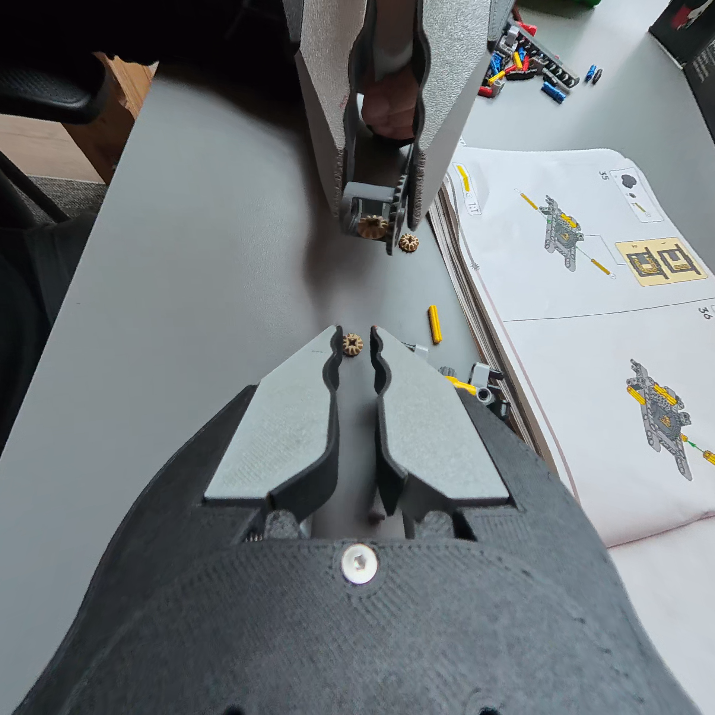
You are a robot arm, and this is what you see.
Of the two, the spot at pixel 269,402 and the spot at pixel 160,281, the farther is the spot at pixel 160,281.
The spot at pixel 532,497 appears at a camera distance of 64 mm.
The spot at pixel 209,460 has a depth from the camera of 71 mm.
